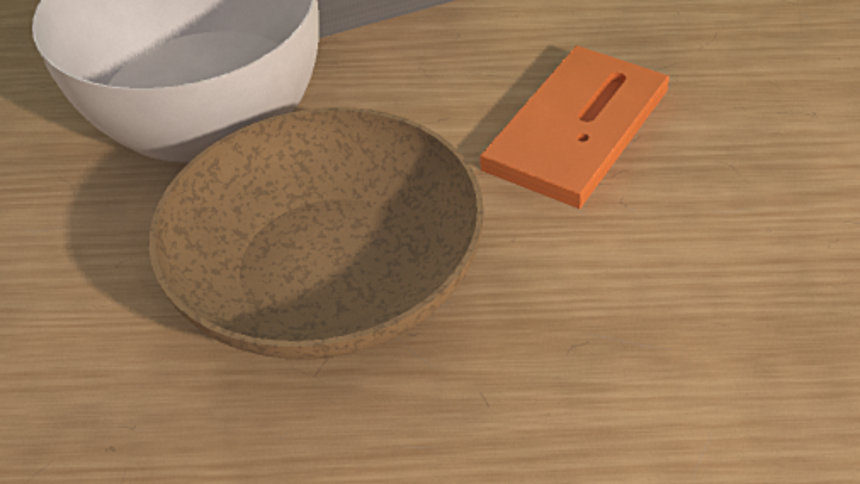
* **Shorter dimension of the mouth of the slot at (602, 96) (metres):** 0.009
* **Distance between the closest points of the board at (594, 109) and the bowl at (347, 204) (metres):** 0.029
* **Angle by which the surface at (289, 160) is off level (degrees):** 42
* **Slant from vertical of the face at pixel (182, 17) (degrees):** 26
